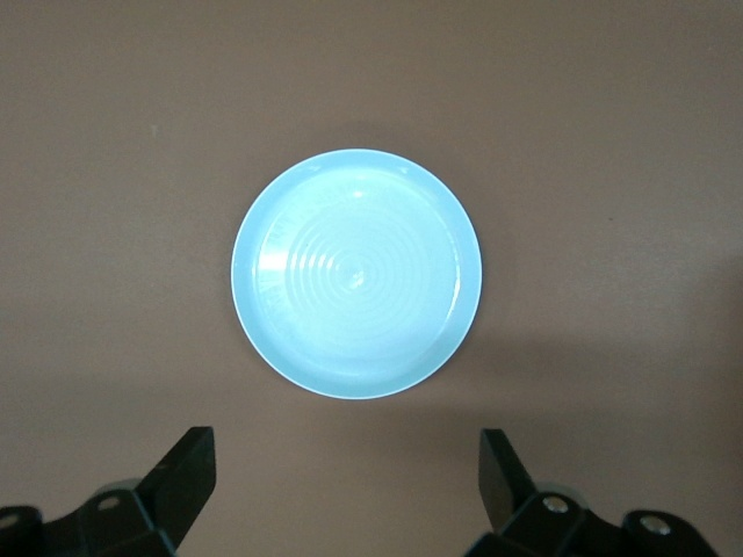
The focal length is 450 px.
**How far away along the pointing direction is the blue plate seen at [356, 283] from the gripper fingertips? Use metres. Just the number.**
0.187

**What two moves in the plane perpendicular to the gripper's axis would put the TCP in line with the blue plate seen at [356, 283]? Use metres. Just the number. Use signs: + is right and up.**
(-0.004, 0.046)

